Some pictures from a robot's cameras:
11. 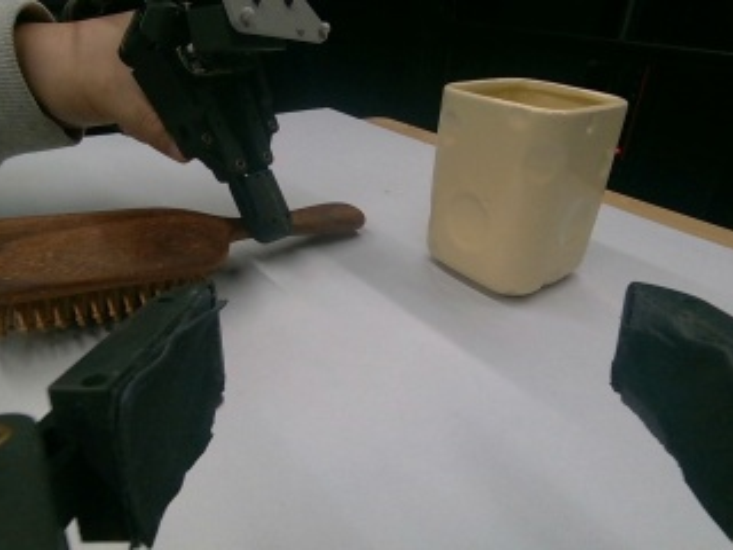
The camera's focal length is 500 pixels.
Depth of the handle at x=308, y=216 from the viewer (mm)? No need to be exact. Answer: 327
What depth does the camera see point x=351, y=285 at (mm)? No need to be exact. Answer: 301
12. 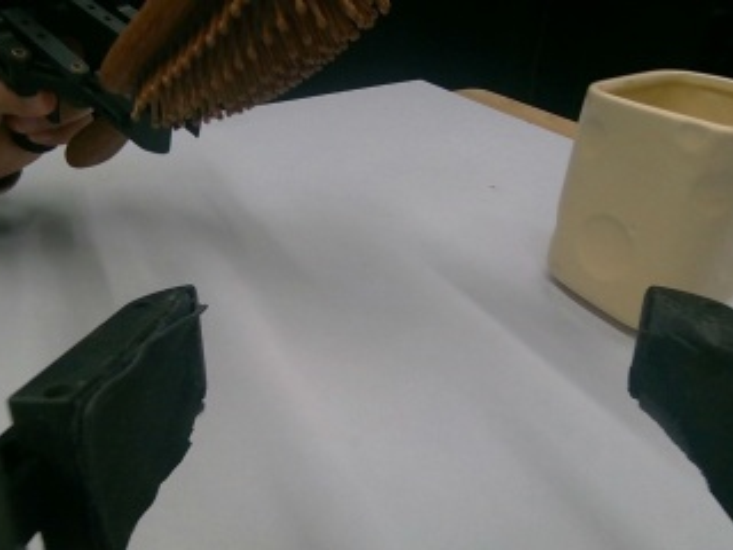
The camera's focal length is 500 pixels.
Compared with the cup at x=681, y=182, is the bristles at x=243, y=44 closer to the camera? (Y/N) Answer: Y.
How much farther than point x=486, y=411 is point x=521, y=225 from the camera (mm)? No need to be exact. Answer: 131
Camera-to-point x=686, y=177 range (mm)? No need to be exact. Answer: 201
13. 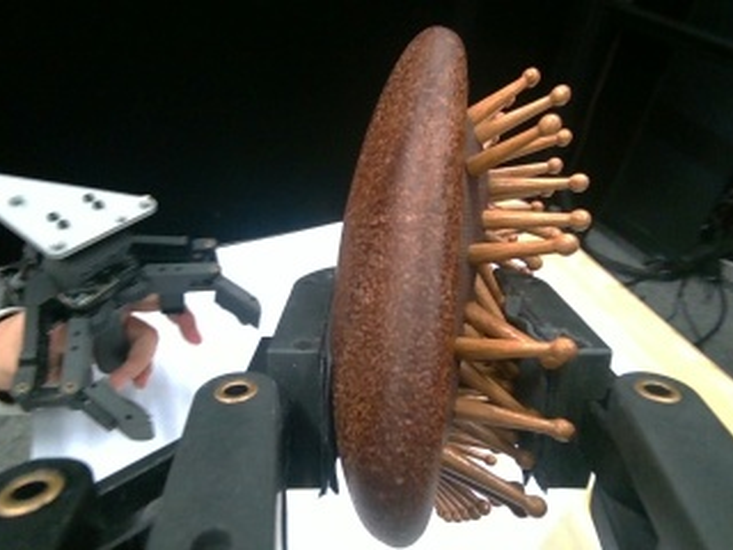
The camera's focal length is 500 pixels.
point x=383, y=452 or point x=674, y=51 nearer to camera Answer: point x=383, y=452
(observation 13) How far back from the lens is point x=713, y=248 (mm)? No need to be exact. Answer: 1507
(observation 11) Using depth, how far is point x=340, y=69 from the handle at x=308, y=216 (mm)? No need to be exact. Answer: 1164
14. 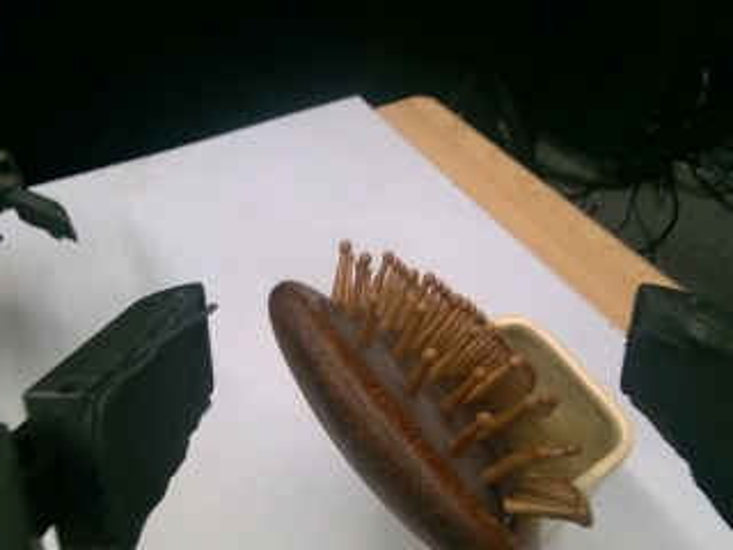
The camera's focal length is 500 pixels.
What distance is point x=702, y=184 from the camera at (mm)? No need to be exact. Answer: 1530
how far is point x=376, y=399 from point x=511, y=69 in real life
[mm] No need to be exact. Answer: 1508
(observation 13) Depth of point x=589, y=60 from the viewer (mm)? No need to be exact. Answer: 1309
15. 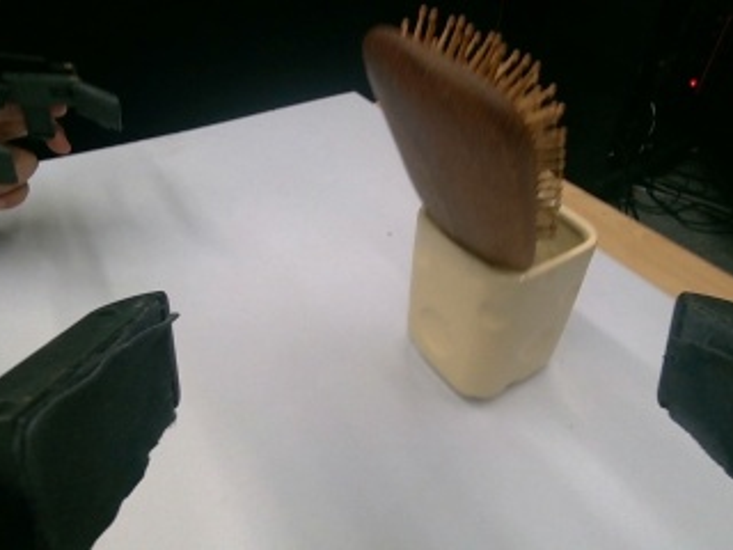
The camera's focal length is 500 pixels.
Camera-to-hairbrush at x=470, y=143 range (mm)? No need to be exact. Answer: 173
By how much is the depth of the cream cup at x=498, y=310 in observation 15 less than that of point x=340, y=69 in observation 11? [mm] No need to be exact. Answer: 1106
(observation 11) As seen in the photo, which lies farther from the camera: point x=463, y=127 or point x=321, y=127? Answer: point x=321, y=127
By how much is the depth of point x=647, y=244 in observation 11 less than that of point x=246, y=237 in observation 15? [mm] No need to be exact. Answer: 78
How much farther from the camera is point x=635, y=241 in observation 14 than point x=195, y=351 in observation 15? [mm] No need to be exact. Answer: 1022
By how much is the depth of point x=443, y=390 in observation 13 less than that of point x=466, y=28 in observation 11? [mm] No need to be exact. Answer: 1259
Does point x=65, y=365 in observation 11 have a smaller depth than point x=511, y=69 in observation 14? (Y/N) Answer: Y.
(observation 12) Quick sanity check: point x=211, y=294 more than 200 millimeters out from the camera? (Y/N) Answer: Y.
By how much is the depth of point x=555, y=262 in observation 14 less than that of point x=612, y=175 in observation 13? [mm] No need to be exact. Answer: 1042
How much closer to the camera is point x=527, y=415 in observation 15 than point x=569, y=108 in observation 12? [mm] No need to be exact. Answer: 1176
